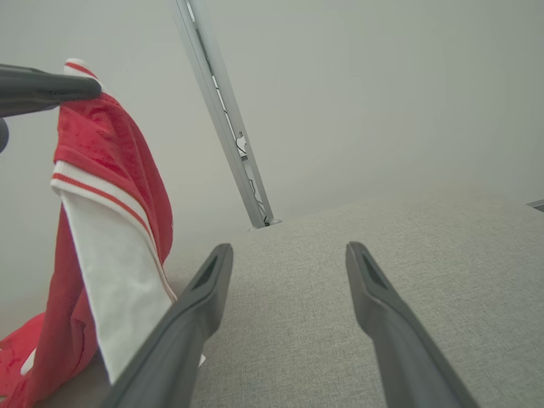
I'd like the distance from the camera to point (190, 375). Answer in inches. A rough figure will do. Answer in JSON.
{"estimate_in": 3}
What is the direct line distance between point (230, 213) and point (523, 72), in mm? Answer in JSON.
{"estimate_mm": 830}
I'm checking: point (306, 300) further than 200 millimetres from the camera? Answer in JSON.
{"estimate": true}
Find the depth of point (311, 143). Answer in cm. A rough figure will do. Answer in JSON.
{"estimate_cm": 72}
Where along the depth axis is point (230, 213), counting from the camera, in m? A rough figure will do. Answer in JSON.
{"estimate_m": 0.78}
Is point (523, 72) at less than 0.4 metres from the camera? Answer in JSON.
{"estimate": false}
